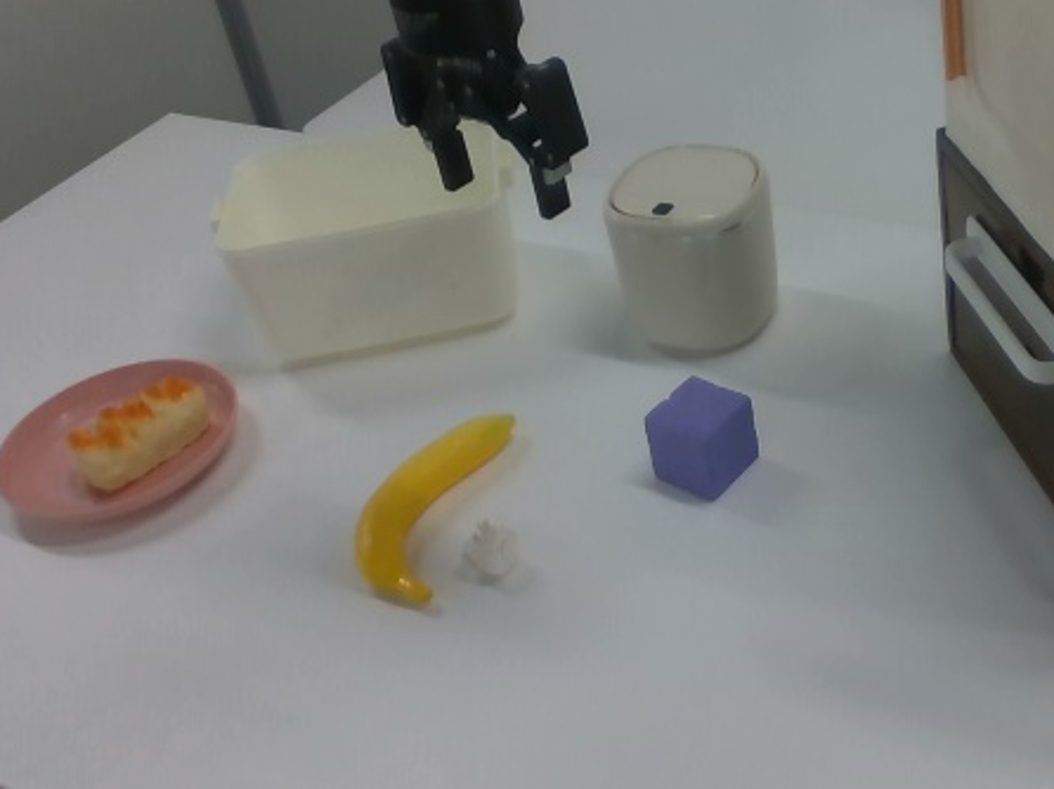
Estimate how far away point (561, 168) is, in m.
0.883
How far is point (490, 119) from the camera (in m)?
0.870
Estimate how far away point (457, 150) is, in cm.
94.6
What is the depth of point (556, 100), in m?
0.853
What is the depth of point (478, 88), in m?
0.865
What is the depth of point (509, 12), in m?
0.850
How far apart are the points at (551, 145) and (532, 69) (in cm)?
4.6
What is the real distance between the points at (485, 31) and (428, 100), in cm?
8.4
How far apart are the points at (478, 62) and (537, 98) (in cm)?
4.9
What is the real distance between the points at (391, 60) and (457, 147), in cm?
7.2
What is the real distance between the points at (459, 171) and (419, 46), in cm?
12.7
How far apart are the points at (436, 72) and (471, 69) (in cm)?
3.5
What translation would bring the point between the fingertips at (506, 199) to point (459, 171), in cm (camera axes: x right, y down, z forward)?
-3.5, -2.0, 2.1
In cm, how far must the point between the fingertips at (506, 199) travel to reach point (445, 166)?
4.9
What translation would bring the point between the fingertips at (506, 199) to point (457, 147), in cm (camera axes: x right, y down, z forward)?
-3.5, -3.5, 1.5
